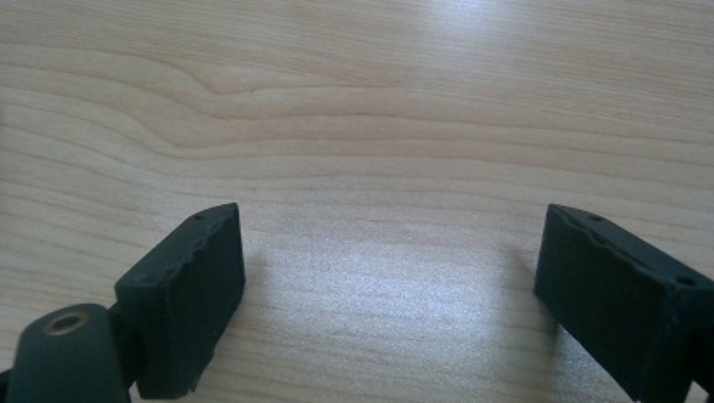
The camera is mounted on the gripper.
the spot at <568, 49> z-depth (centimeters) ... 15.2
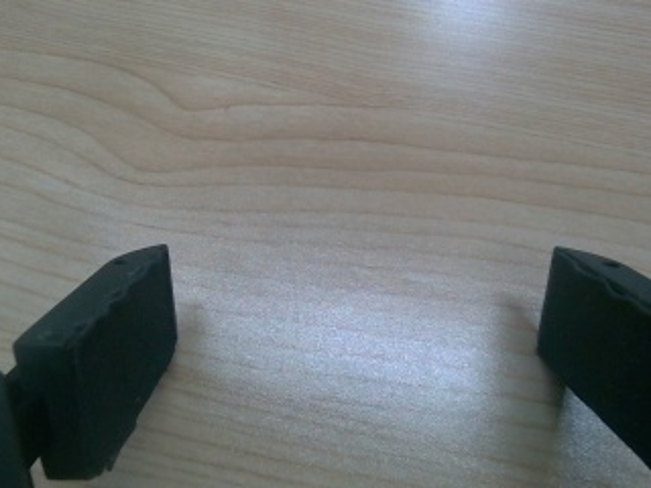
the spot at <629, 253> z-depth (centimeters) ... 11.9
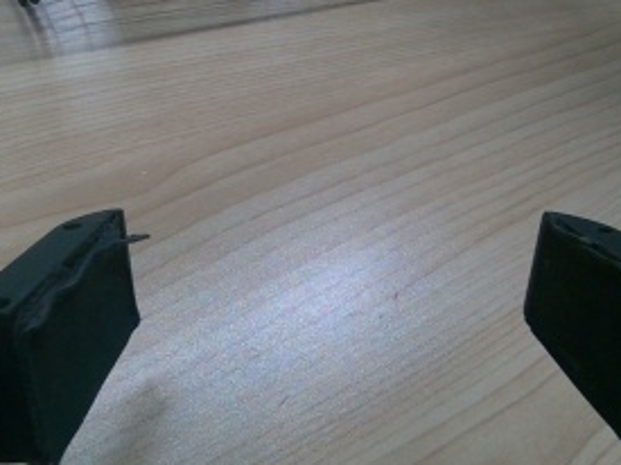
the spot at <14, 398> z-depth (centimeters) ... 6.4
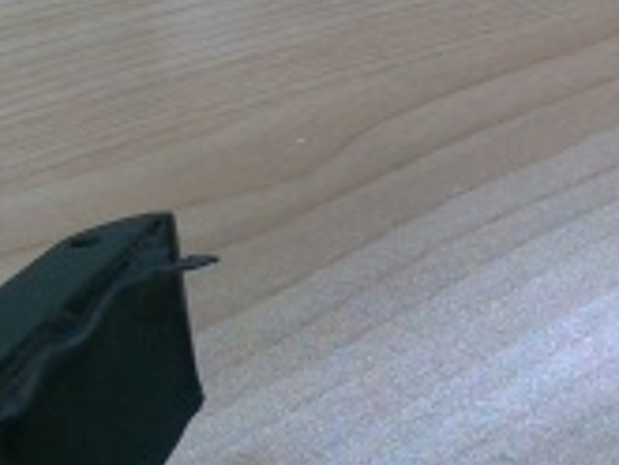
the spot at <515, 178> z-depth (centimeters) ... 15.3
